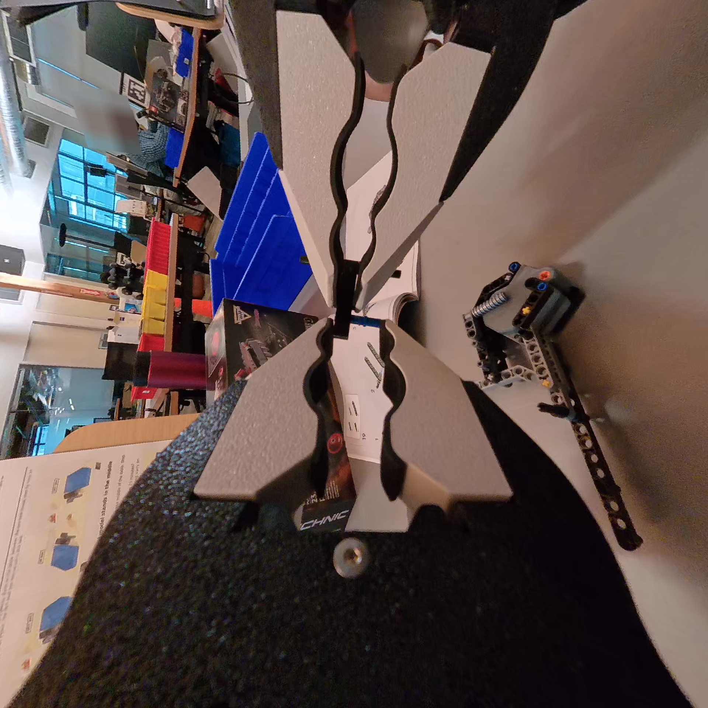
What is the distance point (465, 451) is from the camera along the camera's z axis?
0.239 ft

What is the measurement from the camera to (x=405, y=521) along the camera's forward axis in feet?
0.965

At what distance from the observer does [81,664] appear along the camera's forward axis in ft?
0.133

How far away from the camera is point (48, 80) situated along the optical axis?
4793 mm

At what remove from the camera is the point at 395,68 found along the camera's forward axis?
0.113 metres

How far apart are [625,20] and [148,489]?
1.166ft

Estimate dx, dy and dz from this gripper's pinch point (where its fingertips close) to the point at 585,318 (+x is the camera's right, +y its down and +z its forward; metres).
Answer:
(0.152, -0.009, 0.042)

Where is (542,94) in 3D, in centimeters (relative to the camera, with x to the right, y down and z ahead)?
(14.6, -20.1, 23.0)

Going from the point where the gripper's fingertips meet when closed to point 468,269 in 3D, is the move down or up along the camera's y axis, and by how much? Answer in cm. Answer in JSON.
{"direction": "up", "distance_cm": 6.1}

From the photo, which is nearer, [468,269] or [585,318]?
[585,318]

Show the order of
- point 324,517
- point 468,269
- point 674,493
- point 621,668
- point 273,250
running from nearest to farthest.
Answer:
point 621,668 < point 674,493 < point 468,269 < point 324,517 < point 273,250

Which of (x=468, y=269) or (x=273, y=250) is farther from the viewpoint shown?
(x=273, y=250)

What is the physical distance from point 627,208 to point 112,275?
2658 mm

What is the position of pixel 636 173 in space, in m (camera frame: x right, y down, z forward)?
(0.173, -0.110, 0.182)

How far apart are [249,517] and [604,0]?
1.199ft

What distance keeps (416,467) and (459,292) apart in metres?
0.233

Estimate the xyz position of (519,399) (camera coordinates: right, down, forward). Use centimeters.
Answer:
(12.4, 3.4, 22.2)

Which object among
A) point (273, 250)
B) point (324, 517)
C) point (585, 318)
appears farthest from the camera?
point (273, 250)

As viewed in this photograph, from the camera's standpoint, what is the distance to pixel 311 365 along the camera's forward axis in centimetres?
10.3

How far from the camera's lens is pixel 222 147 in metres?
3.284

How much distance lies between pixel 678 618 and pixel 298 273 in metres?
0.493

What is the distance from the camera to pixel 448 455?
0.236ft

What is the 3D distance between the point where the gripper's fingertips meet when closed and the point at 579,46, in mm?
268

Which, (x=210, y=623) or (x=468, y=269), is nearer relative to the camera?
(x=210, y=623)

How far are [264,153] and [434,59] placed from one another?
1.668 feet

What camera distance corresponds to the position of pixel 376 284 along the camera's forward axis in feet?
0.455

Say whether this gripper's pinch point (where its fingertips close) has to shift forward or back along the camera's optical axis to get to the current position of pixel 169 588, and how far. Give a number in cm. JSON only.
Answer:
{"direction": "back", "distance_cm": 10.6}
